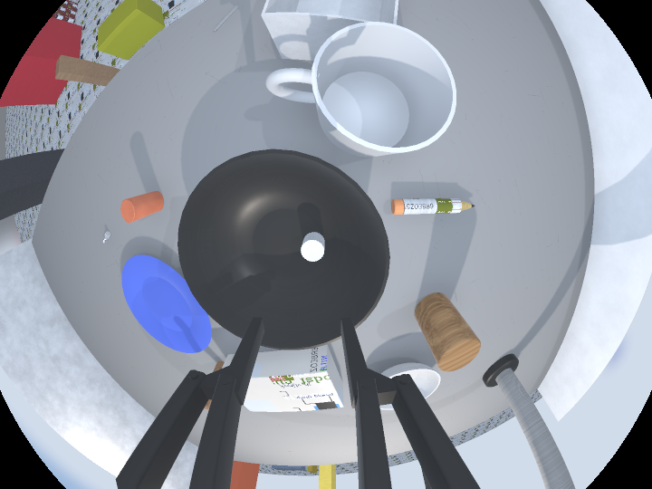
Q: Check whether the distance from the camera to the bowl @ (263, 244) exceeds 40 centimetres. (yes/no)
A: no
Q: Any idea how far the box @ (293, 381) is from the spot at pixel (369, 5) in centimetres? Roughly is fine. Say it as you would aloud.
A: forty-four centimetres
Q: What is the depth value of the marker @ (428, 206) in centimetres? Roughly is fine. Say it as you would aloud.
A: twenty centimetres
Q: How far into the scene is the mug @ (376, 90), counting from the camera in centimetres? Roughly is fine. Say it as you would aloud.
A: seventeen centimetres
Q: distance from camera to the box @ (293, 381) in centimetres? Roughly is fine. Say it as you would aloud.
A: twenty-four centimetres
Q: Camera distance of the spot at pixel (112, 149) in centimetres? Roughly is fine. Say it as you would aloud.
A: eighteen centimetres
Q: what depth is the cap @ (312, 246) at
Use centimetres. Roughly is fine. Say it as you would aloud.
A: twenty centimetres
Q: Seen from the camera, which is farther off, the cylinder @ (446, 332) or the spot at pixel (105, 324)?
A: the spot at pixel (105, 324)
